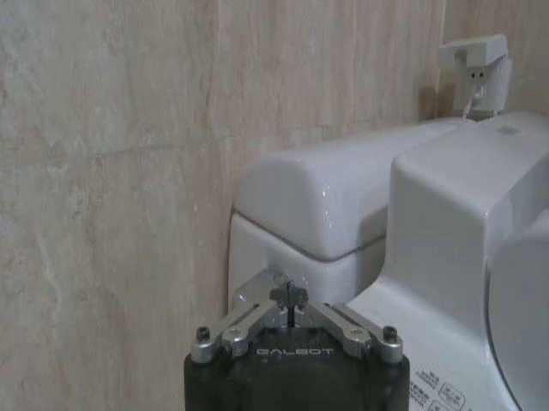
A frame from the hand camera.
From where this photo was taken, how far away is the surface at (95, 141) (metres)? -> 0.271 metres
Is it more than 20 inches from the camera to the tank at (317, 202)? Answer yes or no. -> No
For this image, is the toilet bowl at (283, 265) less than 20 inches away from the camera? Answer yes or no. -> Yes
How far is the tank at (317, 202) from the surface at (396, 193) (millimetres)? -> 66 millimetres
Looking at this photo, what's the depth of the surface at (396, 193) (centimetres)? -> 20.9 centimetres
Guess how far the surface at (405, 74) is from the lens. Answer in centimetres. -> 62.9 centimetres
